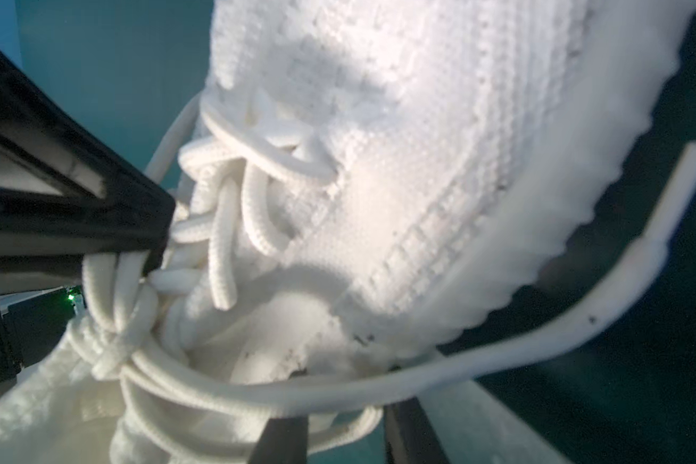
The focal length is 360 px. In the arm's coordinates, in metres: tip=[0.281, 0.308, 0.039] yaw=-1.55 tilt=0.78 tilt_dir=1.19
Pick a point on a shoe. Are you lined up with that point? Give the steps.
Shoe: pixel (448, 36)
Going straight down, the gripper lands at: (392, 339)
Error right in the image ~ 0.030 m
Error up in the image ~ 0.078 m
Image right, in the arm's axes = (cos(yaw), sin(yaw)) = (cos(-1.55), sin(-1.55)) = (0.021, -1.000)
Image up, in the arm's axes = (-sin(yaw), cos(yaw)) = (1.000, 0.021)
Move = error right * image right + error up * image up = 0.030 * (0.021, -1.000) + 0.078 * (1.000, 0.021) = (0.079, -0.028) m
Goal = tip + move = (0.281, 0.308) + (0.079, -0.028) = (0.360, 0.280) m
Length of the move = sqrt(0.079**2 + (-0.028)**2) = 0.084 m
Lined up (within 0.02 m)? 0.084 >= 0.02, so no
